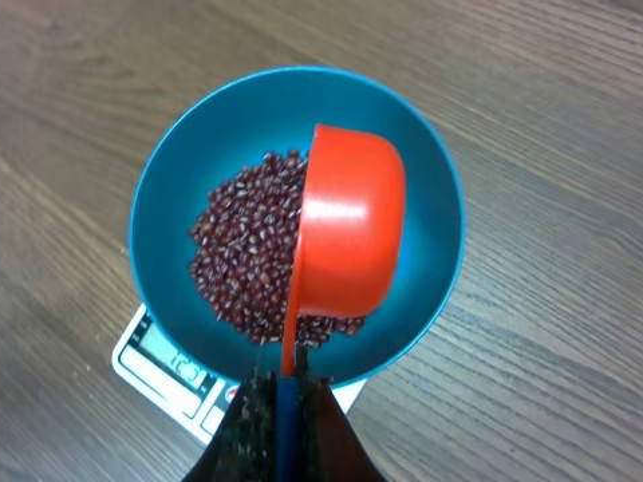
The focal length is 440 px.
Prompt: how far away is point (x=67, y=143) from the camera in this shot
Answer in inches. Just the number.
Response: 13.7

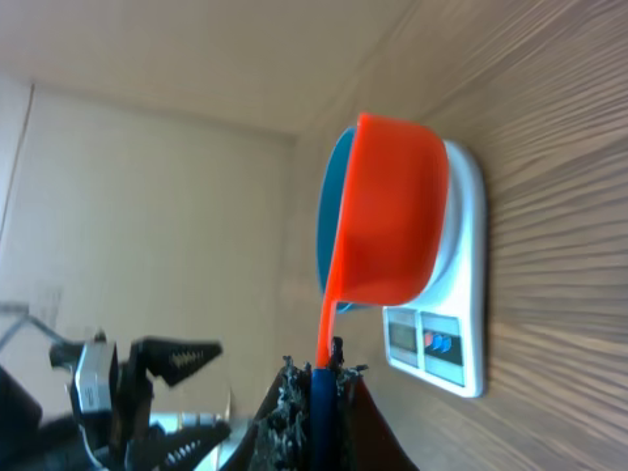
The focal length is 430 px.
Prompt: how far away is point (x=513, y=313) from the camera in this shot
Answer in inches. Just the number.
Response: 12.0

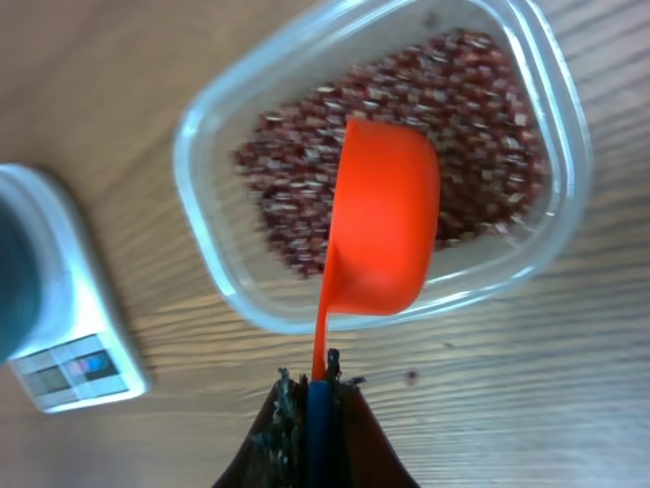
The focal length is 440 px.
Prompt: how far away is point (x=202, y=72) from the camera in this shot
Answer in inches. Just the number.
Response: 10.8

